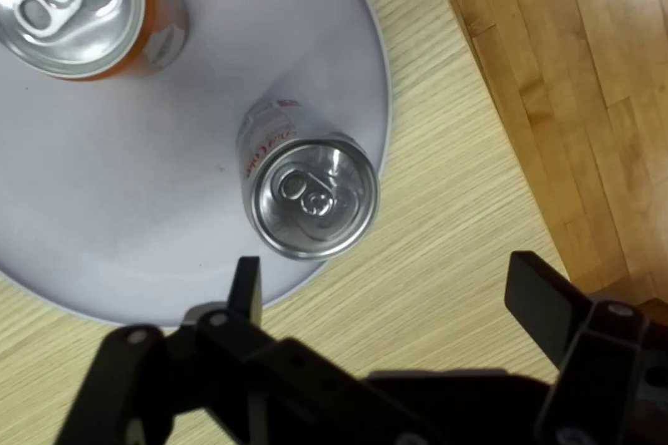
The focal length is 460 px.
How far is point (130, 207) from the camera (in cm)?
28.1
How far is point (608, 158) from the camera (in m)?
1.06
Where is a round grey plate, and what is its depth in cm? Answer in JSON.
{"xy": [81, 207], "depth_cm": 27.7}
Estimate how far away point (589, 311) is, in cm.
12.1
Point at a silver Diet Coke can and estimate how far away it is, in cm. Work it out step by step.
Location: (316, 197)
Endpoints: (261, 237), (337, 129)
Apparent size = √((337 - 261)² + (237 - 129)²) = 132 px
True size ≈ 5.2 cm
Depth = focal length · true size / apparent size = 460 · 5.2 / 132 = 18.1 cm
